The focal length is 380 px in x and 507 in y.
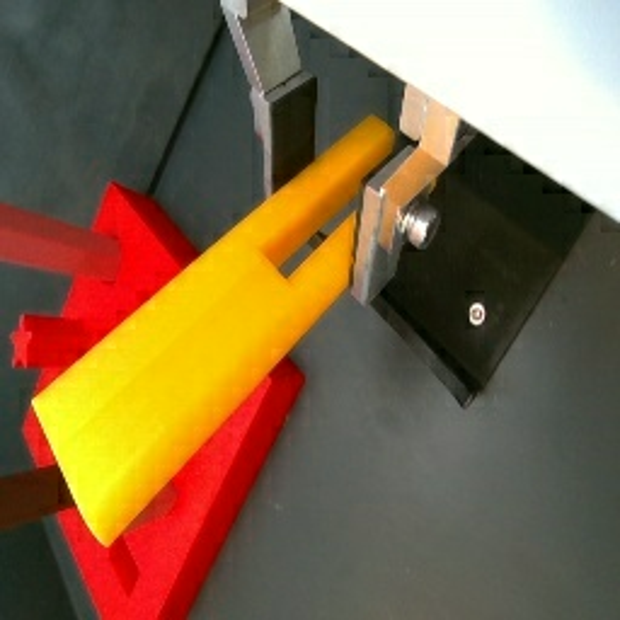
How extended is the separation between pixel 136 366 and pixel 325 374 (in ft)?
0.618

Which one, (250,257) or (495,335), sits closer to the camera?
(250,257)

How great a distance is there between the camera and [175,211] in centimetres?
38.0

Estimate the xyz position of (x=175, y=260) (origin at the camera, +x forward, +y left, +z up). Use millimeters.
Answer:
(308, 103, 32)

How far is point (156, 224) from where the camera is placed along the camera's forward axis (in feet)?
1.131

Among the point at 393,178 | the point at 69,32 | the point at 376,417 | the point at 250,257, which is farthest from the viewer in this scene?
the point at 69,32

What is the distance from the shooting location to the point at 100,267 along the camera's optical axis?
324mm

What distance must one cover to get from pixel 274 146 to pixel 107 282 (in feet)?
0.847

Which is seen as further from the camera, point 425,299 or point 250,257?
point 425,299

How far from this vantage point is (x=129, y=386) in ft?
0.369

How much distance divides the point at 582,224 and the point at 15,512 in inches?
15.99

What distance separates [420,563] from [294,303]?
0.618 ft

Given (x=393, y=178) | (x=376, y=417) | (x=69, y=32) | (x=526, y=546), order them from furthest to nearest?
(x=69, y=32), (x=376, y=417), (x=526, y=546), (x=393, y=178)

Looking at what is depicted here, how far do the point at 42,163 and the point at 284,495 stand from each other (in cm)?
32.8

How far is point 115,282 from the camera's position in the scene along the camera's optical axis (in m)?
0.341

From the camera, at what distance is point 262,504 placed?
0.309m

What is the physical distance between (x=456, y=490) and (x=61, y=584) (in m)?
0.440

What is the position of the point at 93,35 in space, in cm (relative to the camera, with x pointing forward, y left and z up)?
(34.0, 19.0, 18.9)

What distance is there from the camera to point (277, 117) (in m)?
0.143

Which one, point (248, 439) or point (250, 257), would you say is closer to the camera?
point (250, 257)

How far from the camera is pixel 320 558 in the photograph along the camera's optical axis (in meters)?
0.282

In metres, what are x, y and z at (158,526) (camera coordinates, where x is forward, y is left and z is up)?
(0.297, 0.114, -0.127)

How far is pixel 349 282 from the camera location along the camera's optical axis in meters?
0.149
